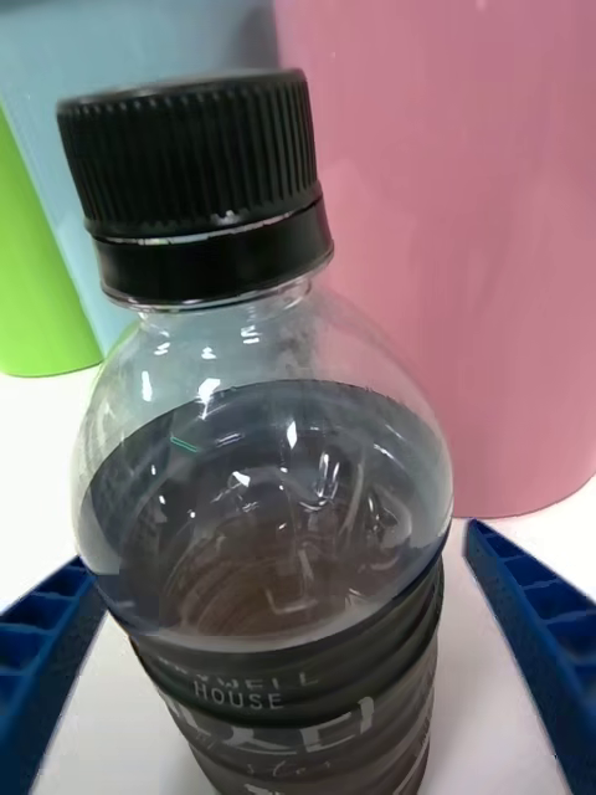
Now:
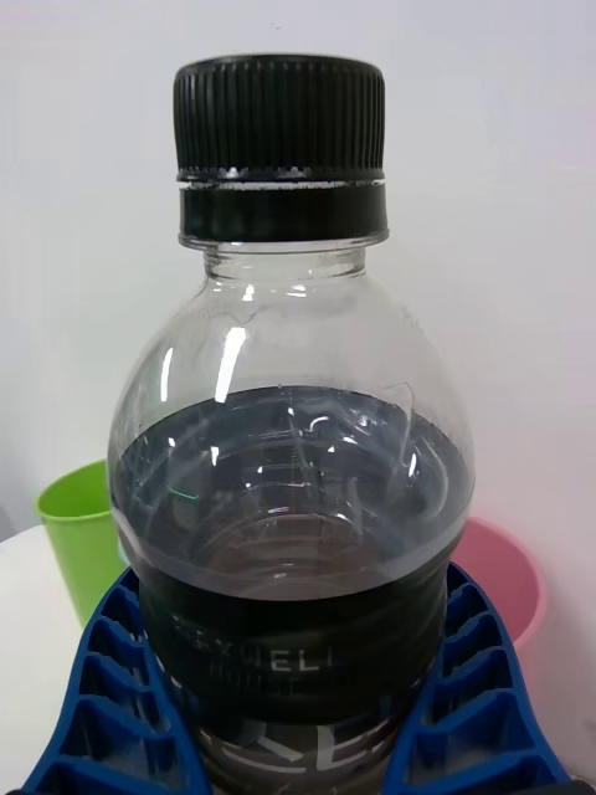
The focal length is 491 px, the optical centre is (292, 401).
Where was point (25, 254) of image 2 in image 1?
out of view
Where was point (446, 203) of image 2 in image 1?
out of view
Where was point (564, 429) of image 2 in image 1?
out of view
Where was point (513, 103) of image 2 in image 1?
out of view
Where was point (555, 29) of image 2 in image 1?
out of view
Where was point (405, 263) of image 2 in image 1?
out of view
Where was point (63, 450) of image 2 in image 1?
out of view
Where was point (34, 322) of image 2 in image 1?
out of view
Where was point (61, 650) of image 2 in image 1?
out of view
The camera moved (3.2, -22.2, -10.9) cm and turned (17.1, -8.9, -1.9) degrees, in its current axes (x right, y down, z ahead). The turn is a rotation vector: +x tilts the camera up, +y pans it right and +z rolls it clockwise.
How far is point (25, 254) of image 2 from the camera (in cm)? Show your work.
Same point in image 1: out of view, so can't triangulate
Depth by eye ~ 65.8 cm
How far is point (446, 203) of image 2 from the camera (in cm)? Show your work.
Same point in image 1: out of view, so can't triangulate
Depth by eye ~ 31.0 cm
